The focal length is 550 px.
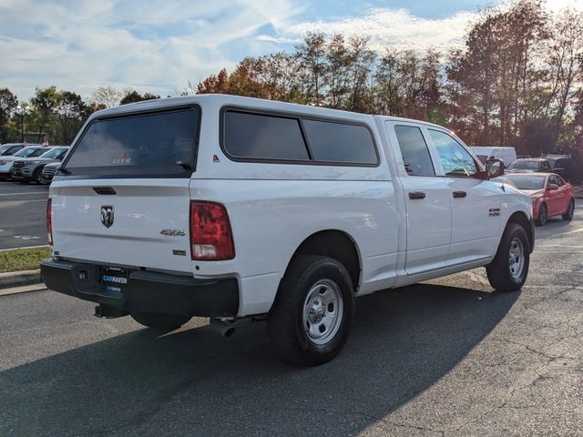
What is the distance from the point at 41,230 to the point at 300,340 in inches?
373

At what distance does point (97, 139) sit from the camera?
15.0 ft

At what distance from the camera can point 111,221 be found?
4.02 m

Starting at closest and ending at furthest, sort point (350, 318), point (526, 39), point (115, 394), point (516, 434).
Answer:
point (516, 434) < point (115, 394) < point (350, 318) < point (526, 39)

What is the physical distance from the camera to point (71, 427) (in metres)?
3.29

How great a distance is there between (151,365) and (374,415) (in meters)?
1.87

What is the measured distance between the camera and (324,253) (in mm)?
4551

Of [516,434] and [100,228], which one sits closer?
[516,434]

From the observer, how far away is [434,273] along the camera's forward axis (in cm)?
556

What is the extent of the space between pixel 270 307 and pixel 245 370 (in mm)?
683

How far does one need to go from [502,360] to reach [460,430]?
4.35ft

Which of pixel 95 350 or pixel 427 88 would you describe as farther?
pixel 427 88

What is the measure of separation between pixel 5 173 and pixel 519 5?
36945mm

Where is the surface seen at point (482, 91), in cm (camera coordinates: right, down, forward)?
(1538, -1024, 4409)

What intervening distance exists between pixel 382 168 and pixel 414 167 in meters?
0.56

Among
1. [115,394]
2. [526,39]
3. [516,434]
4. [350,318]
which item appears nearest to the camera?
[516,434]

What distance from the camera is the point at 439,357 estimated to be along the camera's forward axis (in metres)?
4.47

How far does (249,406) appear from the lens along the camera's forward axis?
141 inches

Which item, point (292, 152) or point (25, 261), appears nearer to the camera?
point (292, 152)

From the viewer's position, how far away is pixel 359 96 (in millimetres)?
41156

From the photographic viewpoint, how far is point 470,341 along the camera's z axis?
487cm

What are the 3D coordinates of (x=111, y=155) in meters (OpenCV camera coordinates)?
(-1.44, -0.51, 4.37)

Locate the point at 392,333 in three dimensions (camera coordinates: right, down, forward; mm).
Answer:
(951, 1088, 5168)
